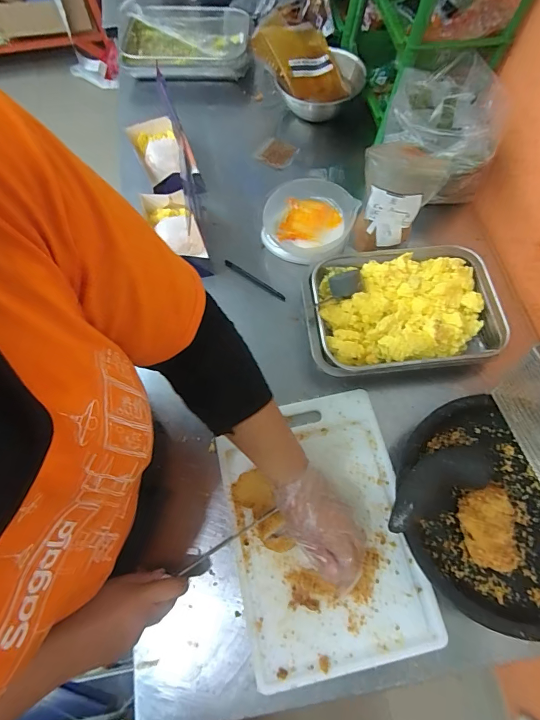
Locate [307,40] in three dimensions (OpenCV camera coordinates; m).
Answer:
(0.078, -0.661, 0.797)

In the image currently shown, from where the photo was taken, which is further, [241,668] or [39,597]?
[241,668]

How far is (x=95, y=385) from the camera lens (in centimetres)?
27.0

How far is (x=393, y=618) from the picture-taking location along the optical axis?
0.487 m

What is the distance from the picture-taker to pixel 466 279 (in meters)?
0.634

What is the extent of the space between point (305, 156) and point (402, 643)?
2.991 feet

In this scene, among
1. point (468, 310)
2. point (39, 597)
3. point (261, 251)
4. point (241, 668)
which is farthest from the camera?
point (261, 251)

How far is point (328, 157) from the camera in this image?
2.857ft

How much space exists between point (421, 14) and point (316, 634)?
960 millimetres

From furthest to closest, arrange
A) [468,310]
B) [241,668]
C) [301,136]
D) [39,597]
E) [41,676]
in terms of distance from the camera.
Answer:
[301,136], [468,310], [241,668], [41,676], [39,597]

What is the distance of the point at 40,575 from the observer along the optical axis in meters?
0.271

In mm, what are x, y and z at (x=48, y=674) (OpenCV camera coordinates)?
(-213, 302, 371)

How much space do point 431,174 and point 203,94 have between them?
2.022 feet

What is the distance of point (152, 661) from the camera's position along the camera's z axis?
19.37 inches

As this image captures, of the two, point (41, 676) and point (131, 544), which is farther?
point (131, 544)

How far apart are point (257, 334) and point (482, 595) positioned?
47.1 cm

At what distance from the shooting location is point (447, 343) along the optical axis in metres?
0.592

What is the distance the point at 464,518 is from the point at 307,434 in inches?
8.97

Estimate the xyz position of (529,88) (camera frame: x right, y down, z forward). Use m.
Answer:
(0.425, -0.446, 0.633)

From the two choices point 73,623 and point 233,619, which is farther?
point 233,619

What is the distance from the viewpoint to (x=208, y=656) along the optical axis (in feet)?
1.602

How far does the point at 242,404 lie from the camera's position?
46.2 cm

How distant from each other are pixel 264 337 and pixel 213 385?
0.683 ft
